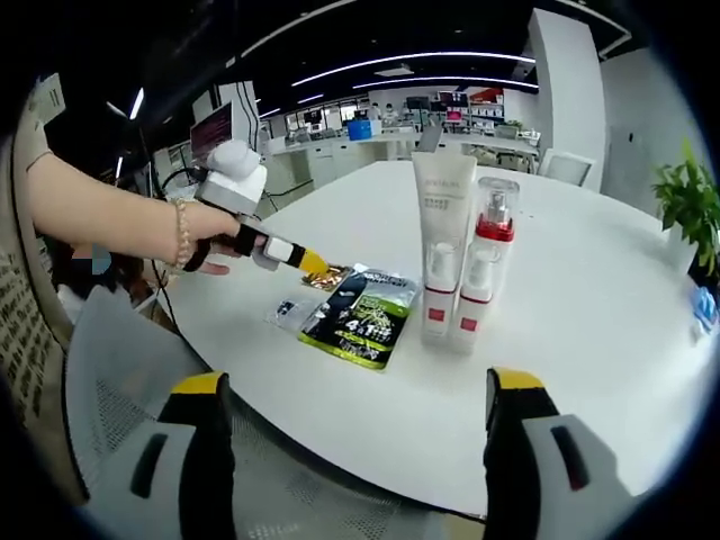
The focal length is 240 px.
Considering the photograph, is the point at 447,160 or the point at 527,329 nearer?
the point at 447,160

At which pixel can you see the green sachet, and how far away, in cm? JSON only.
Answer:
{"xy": [360, 315], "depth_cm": 29.3}

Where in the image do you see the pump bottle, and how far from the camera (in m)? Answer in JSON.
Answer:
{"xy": [482, 270], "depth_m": 0.167}

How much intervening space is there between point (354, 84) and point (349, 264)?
602.3cm

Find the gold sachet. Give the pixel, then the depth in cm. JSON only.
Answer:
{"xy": [329, 278], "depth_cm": 37.1}

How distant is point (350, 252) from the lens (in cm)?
42.7

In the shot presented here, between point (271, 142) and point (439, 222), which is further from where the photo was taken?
point (271, 142)

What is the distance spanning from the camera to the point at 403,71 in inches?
151.36

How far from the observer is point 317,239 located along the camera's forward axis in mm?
493

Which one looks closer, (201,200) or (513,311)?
(201,200)

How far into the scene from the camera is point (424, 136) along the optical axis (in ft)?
6.198

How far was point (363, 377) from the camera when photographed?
0.223 m

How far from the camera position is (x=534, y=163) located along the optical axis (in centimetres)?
185.1

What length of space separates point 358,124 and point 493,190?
2769mm

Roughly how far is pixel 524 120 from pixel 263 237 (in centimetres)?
586.4

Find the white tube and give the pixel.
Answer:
(442,242)

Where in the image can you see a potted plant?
(686, 203)

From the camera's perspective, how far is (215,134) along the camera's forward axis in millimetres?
507

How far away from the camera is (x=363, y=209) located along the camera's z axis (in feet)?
1.950

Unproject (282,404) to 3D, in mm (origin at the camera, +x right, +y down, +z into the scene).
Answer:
(-76, 139, 205)

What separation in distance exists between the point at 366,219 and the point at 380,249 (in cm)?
14.2

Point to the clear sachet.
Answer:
(290, 309)

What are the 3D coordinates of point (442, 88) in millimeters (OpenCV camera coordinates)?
(1951, -4146, 3983)
